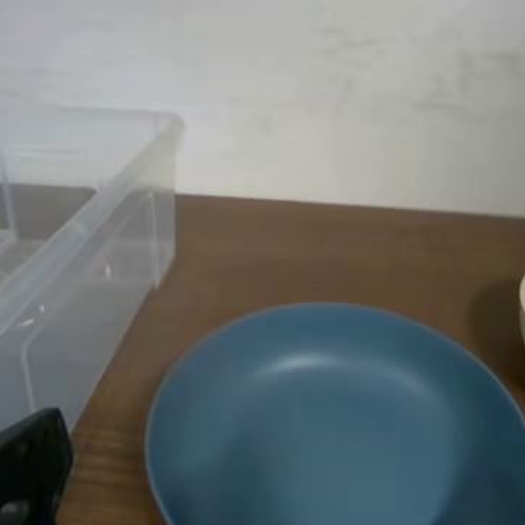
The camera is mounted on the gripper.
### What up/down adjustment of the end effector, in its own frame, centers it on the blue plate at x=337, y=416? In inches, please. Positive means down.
6.0

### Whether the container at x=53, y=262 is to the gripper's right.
No.

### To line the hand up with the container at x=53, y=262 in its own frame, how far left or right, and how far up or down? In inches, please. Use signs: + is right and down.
[-4.5, 0.8]

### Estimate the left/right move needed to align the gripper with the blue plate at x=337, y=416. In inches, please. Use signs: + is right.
1.0

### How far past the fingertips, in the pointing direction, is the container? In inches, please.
4.9

